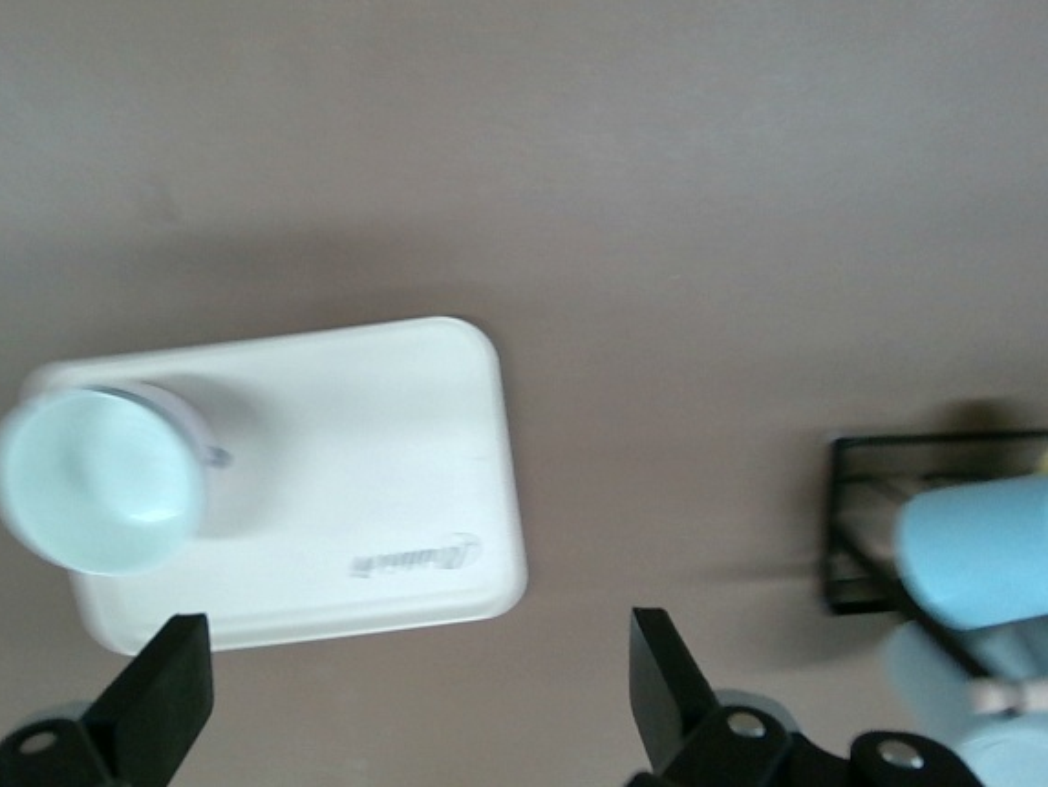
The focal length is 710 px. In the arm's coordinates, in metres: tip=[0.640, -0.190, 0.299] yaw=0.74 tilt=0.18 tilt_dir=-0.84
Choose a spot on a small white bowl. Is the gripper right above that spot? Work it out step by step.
Small white bowl: pixel (99, 478)
Going straight down, the gripper lands at: (452, 326)
Error right in the image ~ -0.238 m
Error up in the image ~ -0.094 m
Image right, in the arm's axes = (cos(yaw), sin(yaw)) = (cos(0.74), sin(0.74)) = (0.738, 0.674)
Image up, in the arm's axes = (-sin(yaw), cos(yaw)) = (-0.674, 0.738)
Move = error right * image right + error up * image up = -0.238 * (0.738, 0.674) + (-0.094) * (-0.674, 0.738) = (-0.112, -0.230) m
Target = tip + move = (0.640, -0.190) + (-0.112, -0.230) = (0.528, -0.420) m
Length of the move = sqrt((-0.112)**2 + (-0.230)**2) = 0.256 m
Lined up (within 0.02 m)? 0.256 >= 0.02, so no
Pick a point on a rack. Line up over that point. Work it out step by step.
Rack: pixel (856, 522)
Going straight down, the gripper lands at: (452, 326)
Error right in the image ~ 0.280 m
Error up in the image ~ -0.146 m
Image right, in the arm's axes = (cos(yaw), sin(yaw)) = (cos(0.74), sin(0.74)) = (0.738, 0.674)
Image up, in the arm's axes = (-sin(yaw), cos(yaw)) = (-0.674, 0.738)
Move = error right * image right + error up * image up = 0.280 * (0.738, 0.674) + (-0.146) * (-0.674, 0.738) = (0.305, 0.081) m
Target = tip + move = (0.640, -0.190) + (0.305, 0.081) = (0.945, -0.109) m
Length of the move = sqrt(0.305**2 + 0.081**2) = 0.316 m
Lined up before moving (within 0.02 m)? 0.316 >= 0.02, so no
